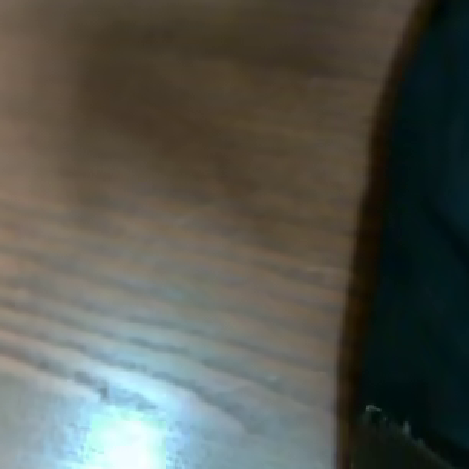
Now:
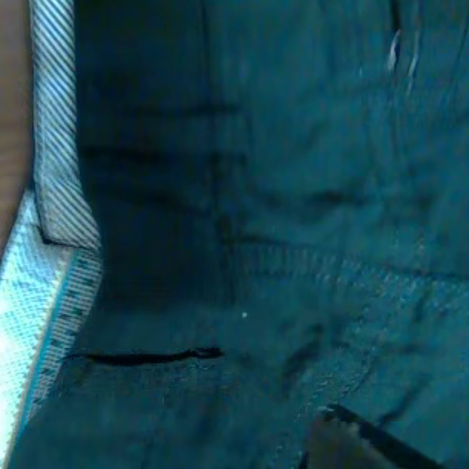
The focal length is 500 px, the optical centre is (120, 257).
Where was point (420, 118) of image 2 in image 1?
out of view
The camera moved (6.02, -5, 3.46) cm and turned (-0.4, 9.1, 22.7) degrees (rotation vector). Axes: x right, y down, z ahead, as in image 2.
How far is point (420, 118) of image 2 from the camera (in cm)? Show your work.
Match in image 1: out of view, so can't triangulate
Estimated depth ≈ 16.7 cm
